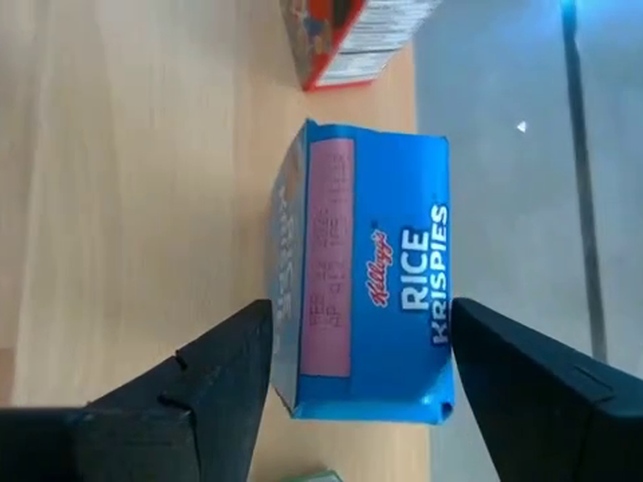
Judging by eye, the spot at pixel (181, 234) is 8.2 inches from the camera.
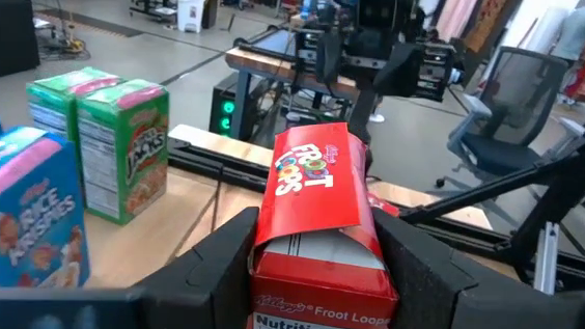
Judging by eye, the spot at pixel (18, 282) is 7.3 inches from the camera.
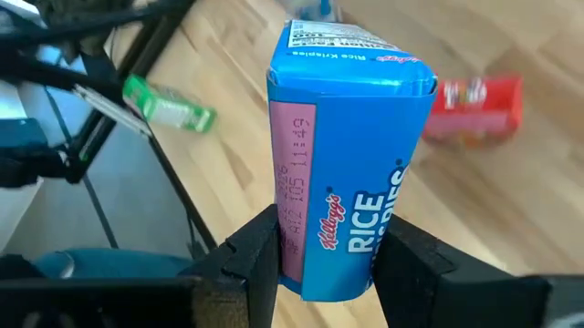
Judging by eye, the spot at pixel (95, 92) is 22.7 inches from the camera.
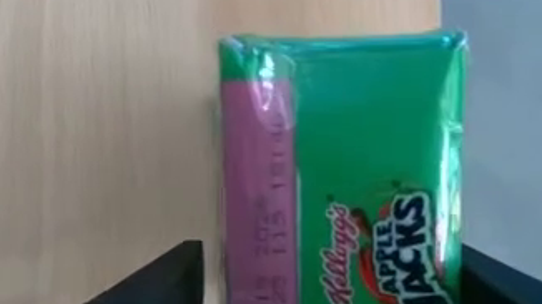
Judging by eye, the spot at pixel (441, 63) is 3.5 inches from the camera.
